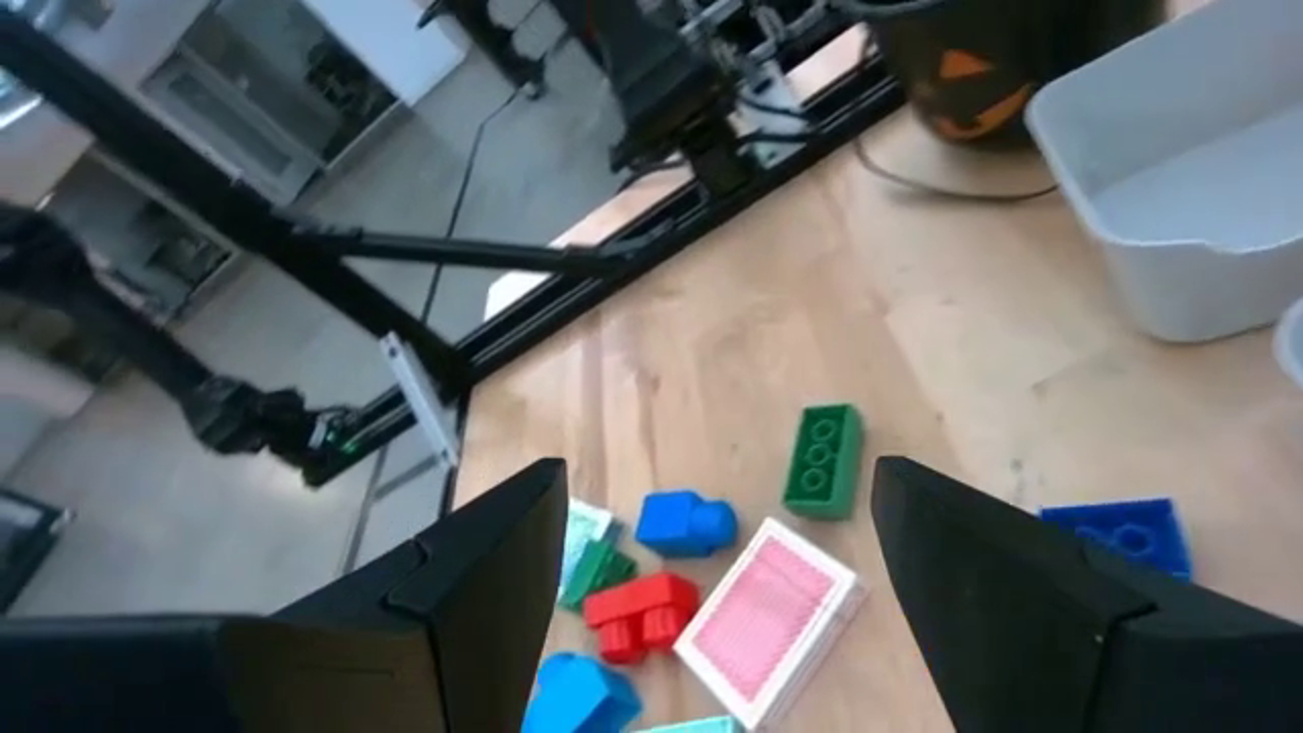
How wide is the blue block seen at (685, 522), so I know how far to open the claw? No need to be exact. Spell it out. four centimetres
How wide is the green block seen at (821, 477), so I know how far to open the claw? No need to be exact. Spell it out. four centimetres
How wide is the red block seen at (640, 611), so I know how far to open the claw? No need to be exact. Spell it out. four centimetres
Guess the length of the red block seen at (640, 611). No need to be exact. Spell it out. six centimetres
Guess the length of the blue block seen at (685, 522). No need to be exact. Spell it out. six centimetres
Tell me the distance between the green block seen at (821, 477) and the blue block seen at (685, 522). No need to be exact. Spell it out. eight centimetres
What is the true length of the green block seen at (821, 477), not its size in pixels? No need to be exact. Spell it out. seven centimetres
